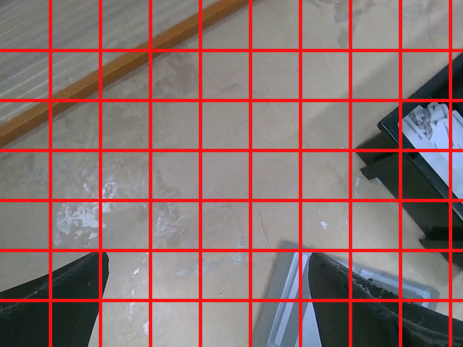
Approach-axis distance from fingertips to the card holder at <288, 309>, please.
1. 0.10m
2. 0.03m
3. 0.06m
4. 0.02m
3
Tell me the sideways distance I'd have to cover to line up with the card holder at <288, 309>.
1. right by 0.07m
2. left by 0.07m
1
